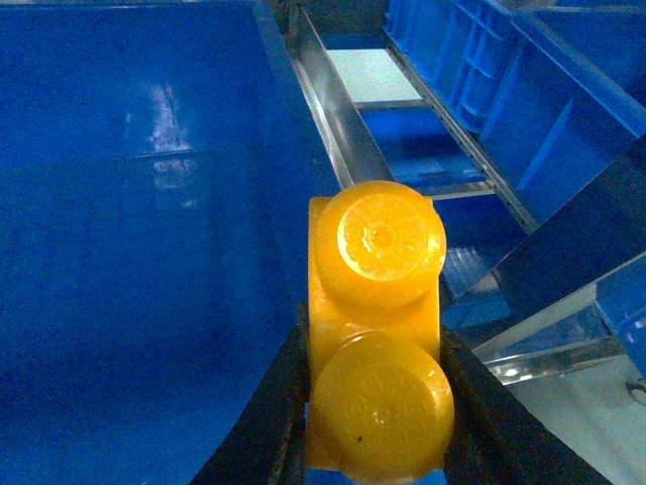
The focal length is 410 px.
Distance from the bright-blue bin @ (131,254) to the glossy orange-yellow block @ (375,333)? -> Somewhere around 37 centimeters.
Which is the closer of the two, the bright-blue bin @ (131,254) or the glossy orange-yellow block @ (375,333)? -> The glossy orange-yellow block is closer to the camera.
Which one is farther, camera-wise: point (523,86) or point (32,284)? -> Point (523,86), it's more distant.
Say the depth of point (546,434). -> 7 centimeters.
Which is further off, point (258,170) or point (203,325)? -> Looks like point (258,170).
Guess how far point (297,129) is from the lens. -> I'd estimate 27 centimeters.
